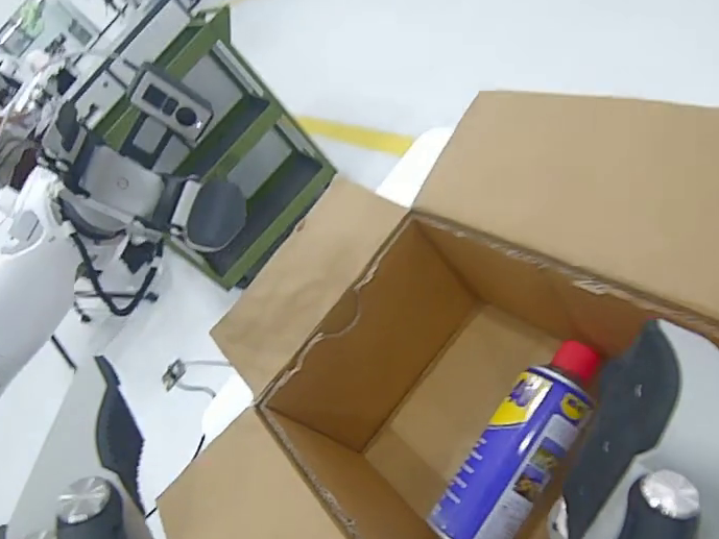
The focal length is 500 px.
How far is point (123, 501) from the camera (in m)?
0.082
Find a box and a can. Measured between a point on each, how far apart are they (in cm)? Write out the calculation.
Box: pixel (314, 468), depth ≈ 39.9 cm
Can: pixel (514, 468), depth ≈ 38.6 cm
Difference across the image ≈ 15.7 cm
Depth difference = 39.9 − 38.6 = 1.3 cm
Total distance = √(difference across the image² + depth difference²) = √(15.7² + 1.3²) = 15.8 cm
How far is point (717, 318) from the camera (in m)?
0.255
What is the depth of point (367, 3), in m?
2.887
